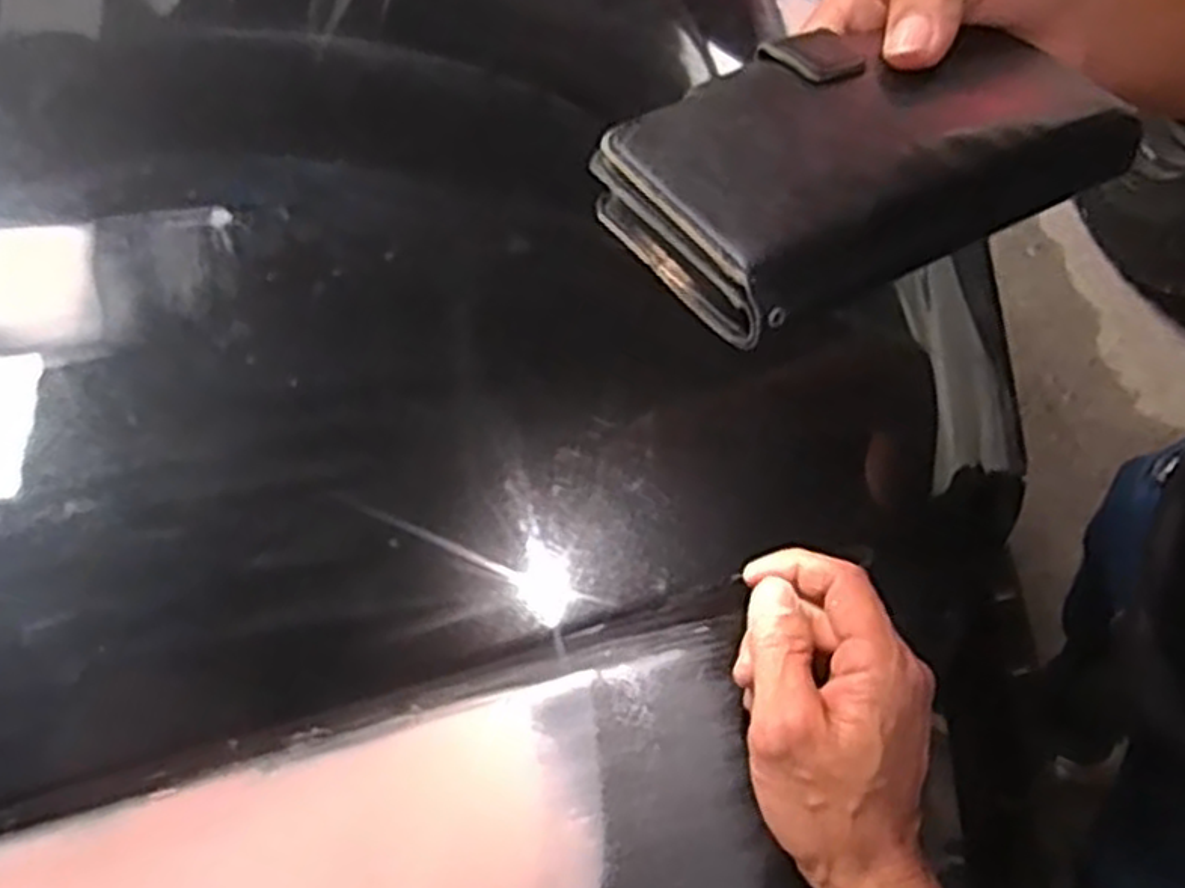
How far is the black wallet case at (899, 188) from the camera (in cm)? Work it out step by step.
Edge pixels: (645, 265), (1067, 66)
Real size ≈ 14.3 cm
Apparent size = √((1067 − 645)² + (265 − 66)²) = 467 px
Focal length ≈ 1020 px
Depth = focal length × real size / apparent size = 1020 × 14.3 / 467 = 31.2 cm
